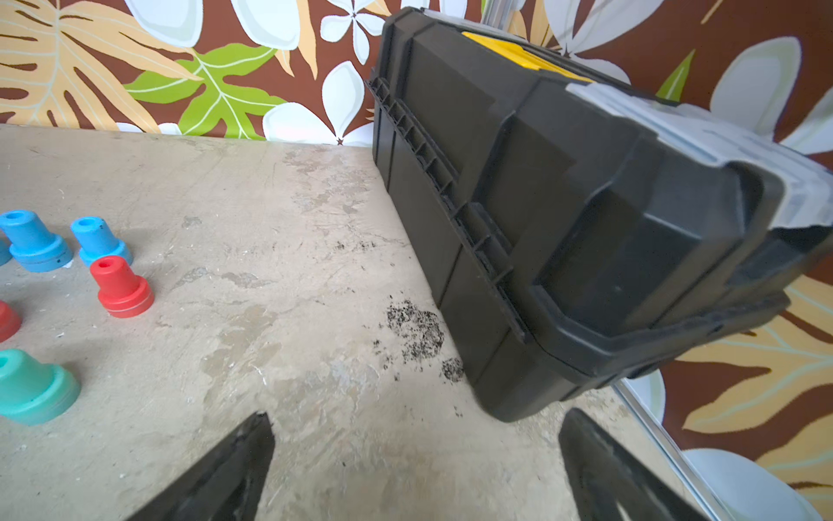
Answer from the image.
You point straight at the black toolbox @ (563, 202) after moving 6.3 centimeters to the right and 5.2 centimeters up.
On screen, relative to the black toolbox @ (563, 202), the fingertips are lower.
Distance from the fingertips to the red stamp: 22.5 centimeters.
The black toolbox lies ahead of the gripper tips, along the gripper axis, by 6.2 centimeters.
